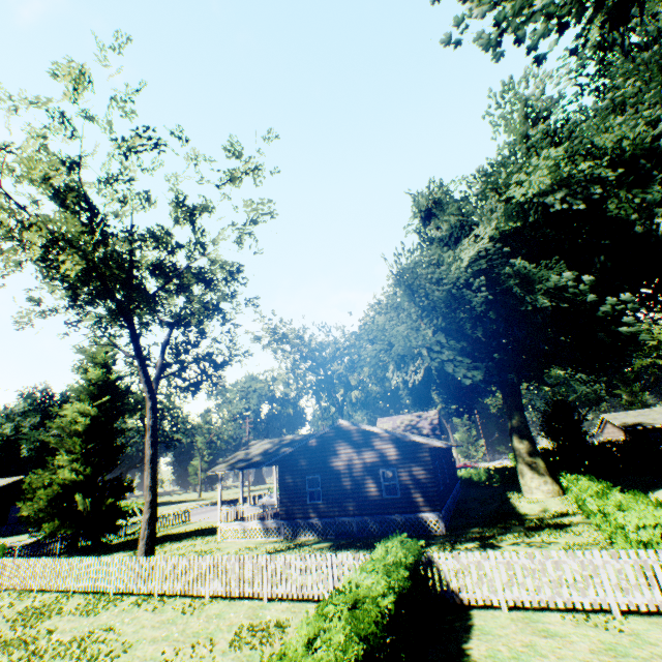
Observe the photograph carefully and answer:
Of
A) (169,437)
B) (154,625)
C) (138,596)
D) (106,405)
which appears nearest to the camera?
(154,625)

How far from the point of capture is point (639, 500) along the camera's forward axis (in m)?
10.5

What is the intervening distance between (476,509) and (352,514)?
10.3m

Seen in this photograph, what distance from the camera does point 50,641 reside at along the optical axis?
33.1 feet

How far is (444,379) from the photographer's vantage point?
88.0 feet

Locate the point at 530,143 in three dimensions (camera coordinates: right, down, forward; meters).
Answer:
(10.86, -10.24, 18.05)

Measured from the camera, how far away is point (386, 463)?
65.8 feet

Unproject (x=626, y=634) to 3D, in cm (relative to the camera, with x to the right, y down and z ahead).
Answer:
(654, 672, 733)

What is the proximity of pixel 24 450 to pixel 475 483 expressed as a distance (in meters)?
69.8

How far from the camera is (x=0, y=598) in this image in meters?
15.1

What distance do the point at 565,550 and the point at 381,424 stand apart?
5052 centimetres

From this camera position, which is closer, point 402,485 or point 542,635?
point 542,635

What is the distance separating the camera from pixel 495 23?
665cm

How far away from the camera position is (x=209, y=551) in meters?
19.7

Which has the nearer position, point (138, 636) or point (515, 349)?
point (138, 636)

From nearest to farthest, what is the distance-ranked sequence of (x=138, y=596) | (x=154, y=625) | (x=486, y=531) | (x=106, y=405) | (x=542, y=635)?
(x=542, y=635)
(x=154, y=625)
(x=138, y=596)
(x=486, y=531)
(x=106, y=405)

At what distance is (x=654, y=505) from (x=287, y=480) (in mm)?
18227

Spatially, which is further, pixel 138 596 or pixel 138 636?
pixel 138 596

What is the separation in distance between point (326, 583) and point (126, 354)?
51.9ft

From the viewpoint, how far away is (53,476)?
2408cm

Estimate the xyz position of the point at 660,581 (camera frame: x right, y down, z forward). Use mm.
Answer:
(7924, 6033, 7961)

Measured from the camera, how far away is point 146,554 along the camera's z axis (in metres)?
15.4

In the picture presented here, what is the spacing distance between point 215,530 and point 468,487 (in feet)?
89.8
